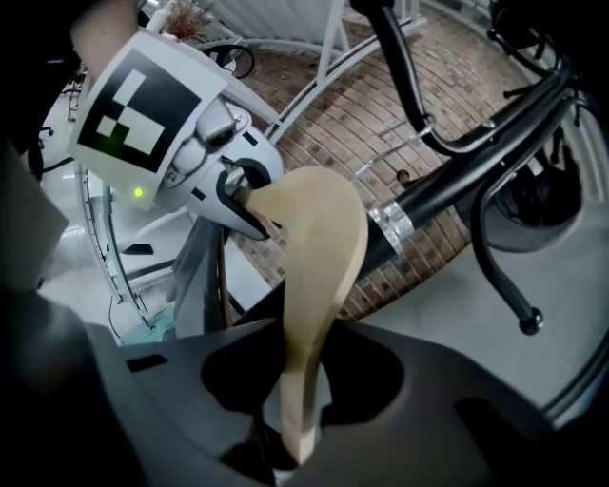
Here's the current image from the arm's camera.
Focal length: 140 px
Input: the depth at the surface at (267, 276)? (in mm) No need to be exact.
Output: 768mm
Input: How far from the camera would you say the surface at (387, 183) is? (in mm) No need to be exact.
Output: 471mm
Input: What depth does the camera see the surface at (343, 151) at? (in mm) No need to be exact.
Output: 502mm
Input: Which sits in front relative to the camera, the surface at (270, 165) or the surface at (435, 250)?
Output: The surface at (270, 165)
